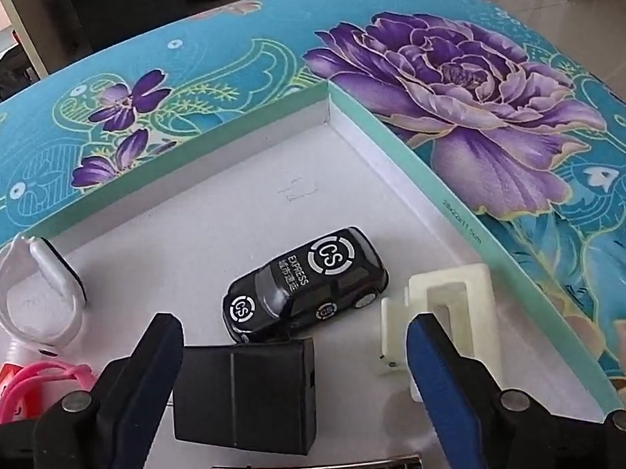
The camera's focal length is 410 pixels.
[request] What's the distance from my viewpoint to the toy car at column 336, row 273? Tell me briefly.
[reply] In camera coordinates, the toy car at column 336, row 273 has a depth of 16.1 centimeters.
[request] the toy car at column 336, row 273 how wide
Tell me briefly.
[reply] For the toy car at column 336, row 273, the width is 3.3 centimeters.
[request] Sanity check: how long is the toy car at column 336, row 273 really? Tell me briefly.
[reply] Measured along its longest side, the toy car at column 336, row 273 is about 7.1 centimeters.
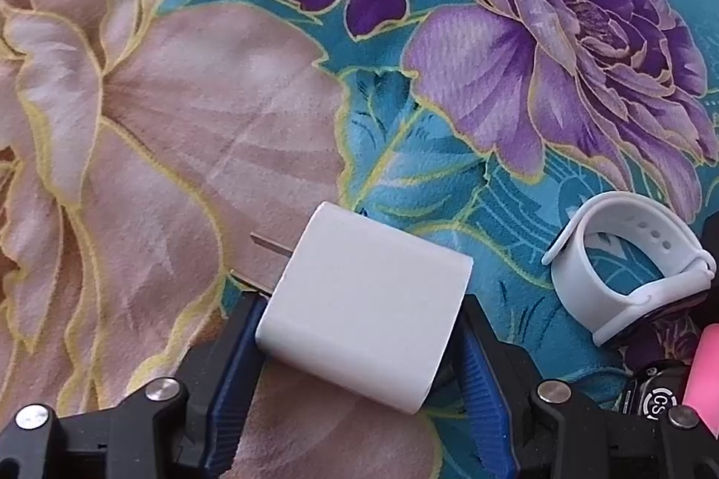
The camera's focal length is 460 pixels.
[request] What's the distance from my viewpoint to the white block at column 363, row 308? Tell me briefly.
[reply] In camera coordinates, the white block at column 363, row 308 has a depth of 10.3 centimeters.
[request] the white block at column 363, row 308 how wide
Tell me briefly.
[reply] For the white block at column 363, row 308, the width is 4.2 centimeters.
